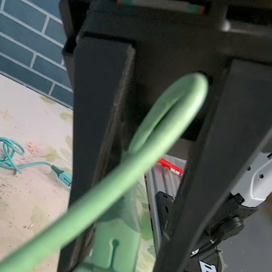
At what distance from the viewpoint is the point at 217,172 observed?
0.283 ft

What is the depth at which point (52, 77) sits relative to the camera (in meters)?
0.66

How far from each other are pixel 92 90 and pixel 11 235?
30.7 centimetres

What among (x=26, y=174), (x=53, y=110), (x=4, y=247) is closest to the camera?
(x=4, y=247)

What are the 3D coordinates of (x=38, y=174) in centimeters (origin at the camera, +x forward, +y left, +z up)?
(42.9, 16.4, -6.1)

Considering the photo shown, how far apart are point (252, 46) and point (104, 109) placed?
1.83 inches

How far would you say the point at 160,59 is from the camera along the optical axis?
0.332 feet

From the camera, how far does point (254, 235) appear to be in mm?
698

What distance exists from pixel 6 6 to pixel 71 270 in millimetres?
609

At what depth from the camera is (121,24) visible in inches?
3.95

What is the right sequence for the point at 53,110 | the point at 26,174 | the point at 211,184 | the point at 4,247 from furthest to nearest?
the point at 53,110, the point at 26,174, the point at 4,247, the point at 211,184

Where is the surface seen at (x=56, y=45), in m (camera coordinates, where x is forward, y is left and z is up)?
(0.613, 0.182, 0.184)

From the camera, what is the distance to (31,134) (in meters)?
0.49

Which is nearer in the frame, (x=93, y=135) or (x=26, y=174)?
(x=93, y=135)

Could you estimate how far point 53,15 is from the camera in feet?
1.90

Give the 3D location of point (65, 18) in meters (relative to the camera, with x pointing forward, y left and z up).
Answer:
(0.115, 0.030, 0.044)

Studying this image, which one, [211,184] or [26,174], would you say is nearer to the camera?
[211,184]

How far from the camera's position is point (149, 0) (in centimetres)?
10.7

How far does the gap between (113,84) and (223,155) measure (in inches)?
1.57

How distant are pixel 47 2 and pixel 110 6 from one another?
0.53 meters

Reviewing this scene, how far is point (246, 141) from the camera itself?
0.09m

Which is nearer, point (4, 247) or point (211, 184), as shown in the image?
point (211, 184)

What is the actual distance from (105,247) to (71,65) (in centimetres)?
6.4
